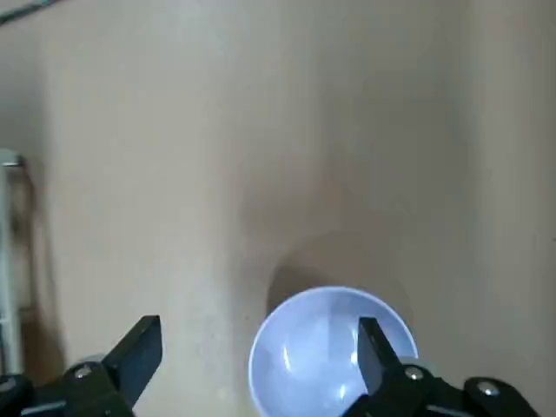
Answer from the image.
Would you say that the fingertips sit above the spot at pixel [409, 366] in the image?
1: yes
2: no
1: yes
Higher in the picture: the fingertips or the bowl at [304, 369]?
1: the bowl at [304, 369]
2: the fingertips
2: the fingertips
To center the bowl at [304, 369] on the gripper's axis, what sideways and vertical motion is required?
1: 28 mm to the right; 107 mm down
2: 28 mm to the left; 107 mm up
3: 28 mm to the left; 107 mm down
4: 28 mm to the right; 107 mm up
1: 28 mm to the right; 107 mm down
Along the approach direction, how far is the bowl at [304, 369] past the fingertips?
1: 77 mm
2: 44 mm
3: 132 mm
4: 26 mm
3: 132 mm
